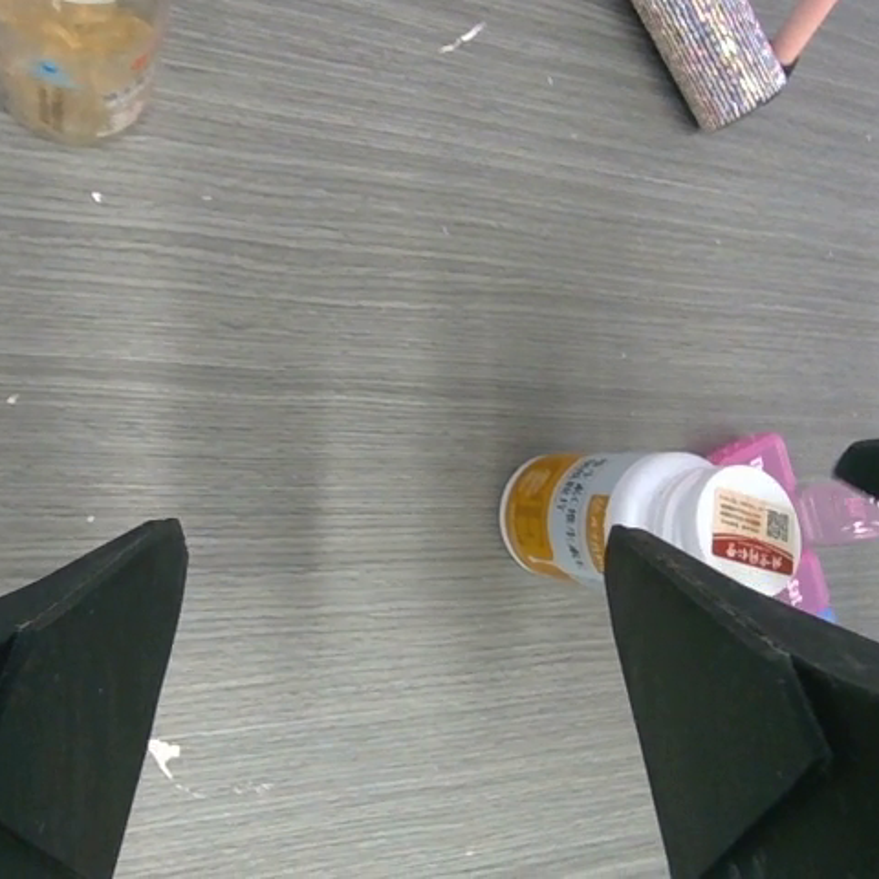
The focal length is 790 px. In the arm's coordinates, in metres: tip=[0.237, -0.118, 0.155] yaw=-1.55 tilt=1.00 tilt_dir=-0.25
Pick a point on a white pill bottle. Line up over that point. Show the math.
White pill bottle: at (711, 508)
Going straight down, the gripper lands at: (237, 519)
Error right in the picture ≈ 0.111 m
Error up in the picture ≈ 0.006 m
Picture right, in the arm's axes = (cos(yaw), sin(yaw)) = (cos(-1.55), sin(-1.55)) = (0.021, -1.000)
Picture up, in the arm's axes = (-sin(yaw), cos(yaw)) = (1.000, 0.021)
Move = error right × picture right + error up × picture up = 0.111 × (0.021, -1.000) + 0.006 × (1.000, 0.021) = (0.008, -0.111) m
Target = tip + move = (0.237, -0.118) + (0.008, -0.111) = (0.245, -0.229) m
Length of the move = √(0.008² + (-0.111)²) = 0.111 m
Lined up before the move (within 0.02 m)? 0.111 ≥ 0.02, so no
